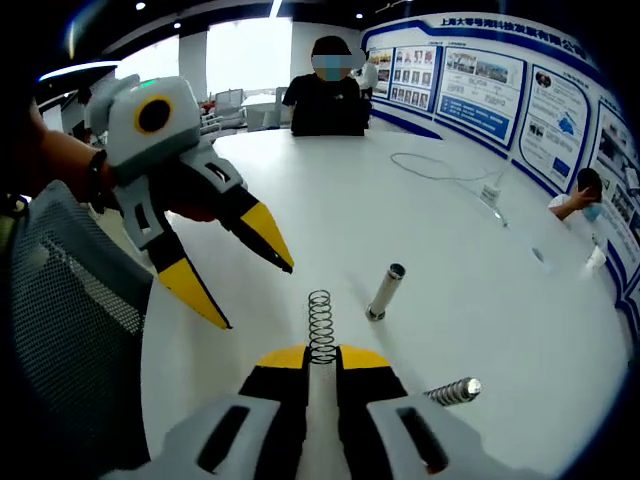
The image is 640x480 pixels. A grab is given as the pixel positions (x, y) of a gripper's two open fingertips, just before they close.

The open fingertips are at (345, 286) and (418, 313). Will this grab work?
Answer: Yes

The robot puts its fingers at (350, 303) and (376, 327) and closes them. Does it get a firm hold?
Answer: No

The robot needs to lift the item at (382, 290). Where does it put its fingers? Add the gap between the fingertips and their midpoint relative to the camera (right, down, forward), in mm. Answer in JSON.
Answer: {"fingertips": [[373, 282], [394, 311]], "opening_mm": 28, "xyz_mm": [44, 37, 148]}

